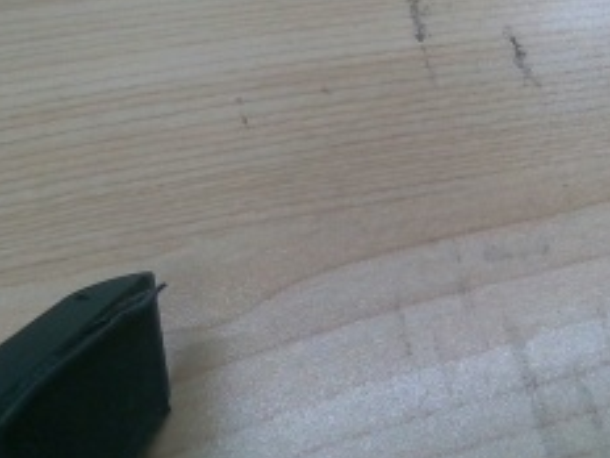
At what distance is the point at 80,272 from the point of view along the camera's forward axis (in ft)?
0.384

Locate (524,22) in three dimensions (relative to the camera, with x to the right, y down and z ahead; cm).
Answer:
(5.3, -5.0, 13.4)

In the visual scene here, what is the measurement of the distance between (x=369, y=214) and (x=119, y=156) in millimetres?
55

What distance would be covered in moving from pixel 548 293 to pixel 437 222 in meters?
0.025

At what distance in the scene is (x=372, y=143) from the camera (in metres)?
0.123

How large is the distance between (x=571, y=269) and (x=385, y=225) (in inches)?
1.47

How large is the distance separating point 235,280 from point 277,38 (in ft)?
0.204

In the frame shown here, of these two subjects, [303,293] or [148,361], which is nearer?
[148,361]

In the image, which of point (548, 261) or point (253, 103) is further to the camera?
point (253, 103)

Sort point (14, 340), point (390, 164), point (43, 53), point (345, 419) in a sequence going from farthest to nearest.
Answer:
1. point (43, 53)
2. point (390, 164)
3. point (345, 419)
4. point (14, 340)

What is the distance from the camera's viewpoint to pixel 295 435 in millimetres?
97

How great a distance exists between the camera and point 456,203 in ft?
0.373

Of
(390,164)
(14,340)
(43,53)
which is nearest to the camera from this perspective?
(14,340)

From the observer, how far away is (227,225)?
0.118 meters

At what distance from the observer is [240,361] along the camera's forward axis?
104 mm

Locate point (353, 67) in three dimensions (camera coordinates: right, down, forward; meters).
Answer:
(0.012, -0.037, 0.133)

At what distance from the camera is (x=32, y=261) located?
119 mm

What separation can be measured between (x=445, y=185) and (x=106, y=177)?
7.1cm

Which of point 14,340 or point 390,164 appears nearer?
point 14,340

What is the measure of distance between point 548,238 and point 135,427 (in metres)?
0.080

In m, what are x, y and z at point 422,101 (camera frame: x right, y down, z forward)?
(0.026, -0.028, 0.127)

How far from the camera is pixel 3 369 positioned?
2.56 inches

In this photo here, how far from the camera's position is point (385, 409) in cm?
9.7
